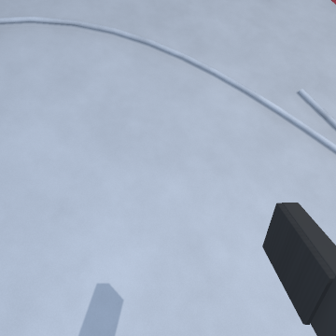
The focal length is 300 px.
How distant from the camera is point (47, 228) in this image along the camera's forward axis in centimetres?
20.9

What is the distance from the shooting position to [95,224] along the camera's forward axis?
0.724 feet

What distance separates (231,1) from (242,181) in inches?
10.14

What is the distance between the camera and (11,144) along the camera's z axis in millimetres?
231

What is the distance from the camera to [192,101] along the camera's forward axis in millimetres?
302

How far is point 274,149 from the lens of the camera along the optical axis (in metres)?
0.299

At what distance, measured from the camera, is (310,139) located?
0.317 meters

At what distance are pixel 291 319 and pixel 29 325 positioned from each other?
183mm

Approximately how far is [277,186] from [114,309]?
175 millimetres

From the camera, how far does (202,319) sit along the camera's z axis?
212 mm

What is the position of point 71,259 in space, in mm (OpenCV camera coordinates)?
(-69, 65, 205)

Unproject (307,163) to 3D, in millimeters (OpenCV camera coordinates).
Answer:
(129, -4, 301)

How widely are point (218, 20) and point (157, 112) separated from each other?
0.555 ft

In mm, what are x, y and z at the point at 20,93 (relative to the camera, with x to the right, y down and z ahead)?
(-135, -69, 255)

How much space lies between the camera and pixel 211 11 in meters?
0.377

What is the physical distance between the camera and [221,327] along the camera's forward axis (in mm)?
213
